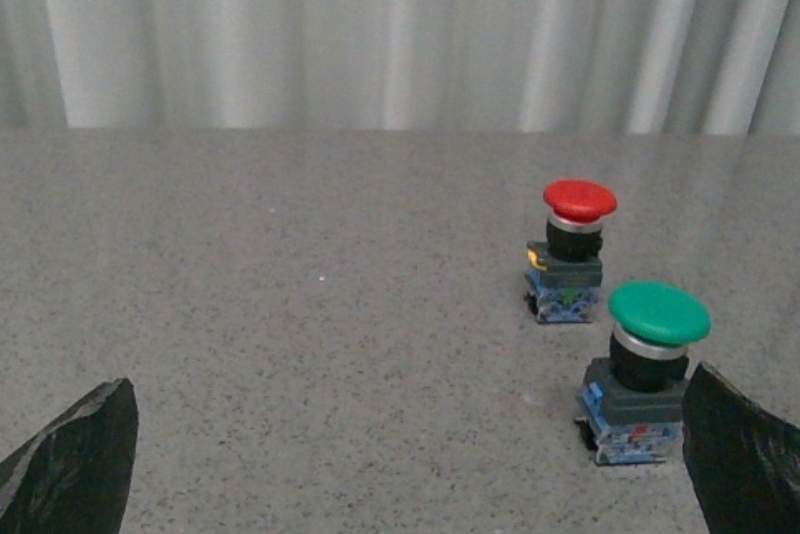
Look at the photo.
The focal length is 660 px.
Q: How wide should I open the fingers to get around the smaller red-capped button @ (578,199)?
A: 37 millimetres
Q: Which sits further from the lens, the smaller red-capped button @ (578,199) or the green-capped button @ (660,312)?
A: the smaller red-capped button
